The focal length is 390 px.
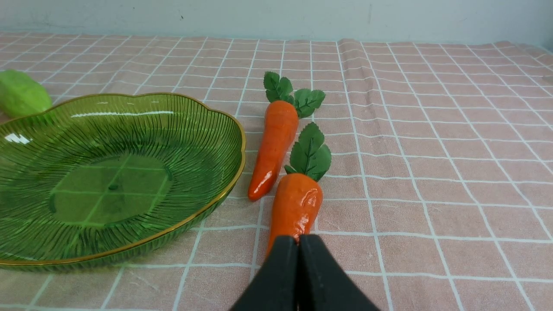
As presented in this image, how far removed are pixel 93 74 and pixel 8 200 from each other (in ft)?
0.930

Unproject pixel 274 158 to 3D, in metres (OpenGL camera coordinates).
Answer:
(-0.010, 0.004, -0.379)

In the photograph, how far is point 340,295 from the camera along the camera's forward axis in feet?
0.267

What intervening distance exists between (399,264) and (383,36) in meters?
0.533

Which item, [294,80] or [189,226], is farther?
[294,80]

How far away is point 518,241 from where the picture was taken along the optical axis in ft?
1.053

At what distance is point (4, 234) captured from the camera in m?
0.311

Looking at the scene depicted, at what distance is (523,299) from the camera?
10.83 inches

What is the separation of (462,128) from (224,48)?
0.413 metres

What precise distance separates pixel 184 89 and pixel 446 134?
0.344 metres

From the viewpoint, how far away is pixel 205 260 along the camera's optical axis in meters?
0.298

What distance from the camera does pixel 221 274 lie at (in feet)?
0.934

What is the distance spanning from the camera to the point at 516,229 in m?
0.333

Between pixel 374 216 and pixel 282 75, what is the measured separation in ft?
1.056

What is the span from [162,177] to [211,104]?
158 millimetres

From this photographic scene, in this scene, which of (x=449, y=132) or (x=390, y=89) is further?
(x=390, y=89)

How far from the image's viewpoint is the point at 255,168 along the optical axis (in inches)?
14.63

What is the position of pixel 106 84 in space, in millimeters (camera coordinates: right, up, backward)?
(-247, 108, -547)

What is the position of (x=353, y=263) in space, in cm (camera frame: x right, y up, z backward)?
(5.2, -7.7, -29.9)

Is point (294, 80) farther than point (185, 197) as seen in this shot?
Yes

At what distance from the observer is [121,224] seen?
32.8cm

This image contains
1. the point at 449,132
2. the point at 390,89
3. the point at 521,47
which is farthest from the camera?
the point at 521,47

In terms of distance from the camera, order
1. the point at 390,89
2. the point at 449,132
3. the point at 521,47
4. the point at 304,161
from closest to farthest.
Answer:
the point at 304,161, the point at 449,132, the point at 390,89, the point at 521,47
